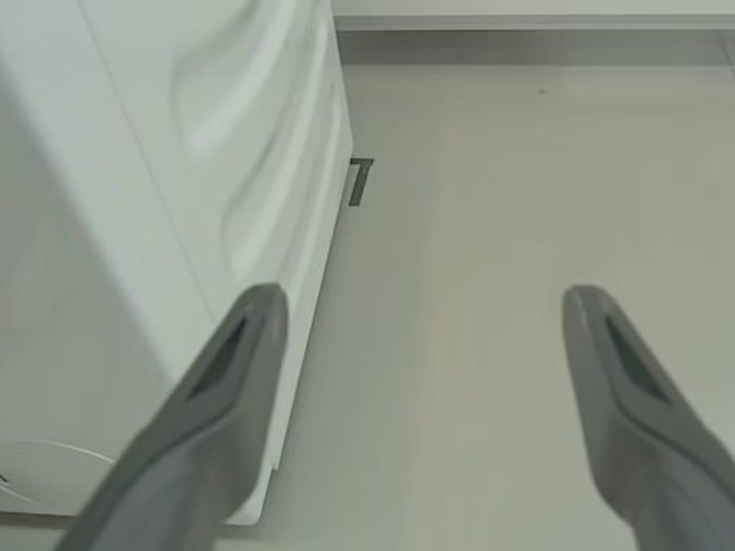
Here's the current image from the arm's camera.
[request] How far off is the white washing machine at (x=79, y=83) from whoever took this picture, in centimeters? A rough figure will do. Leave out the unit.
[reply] 27
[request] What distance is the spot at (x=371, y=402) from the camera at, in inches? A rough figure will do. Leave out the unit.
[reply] 23
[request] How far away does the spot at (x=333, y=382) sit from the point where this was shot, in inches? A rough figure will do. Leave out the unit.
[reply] 23
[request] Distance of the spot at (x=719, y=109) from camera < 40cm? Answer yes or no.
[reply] no
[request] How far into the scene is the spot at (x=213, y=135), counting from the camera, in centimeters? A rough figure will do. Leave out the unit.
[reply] 40
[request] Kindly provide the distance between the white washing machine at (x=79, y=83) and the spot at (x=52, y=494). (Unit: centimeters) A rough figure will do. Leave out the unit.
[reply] 30
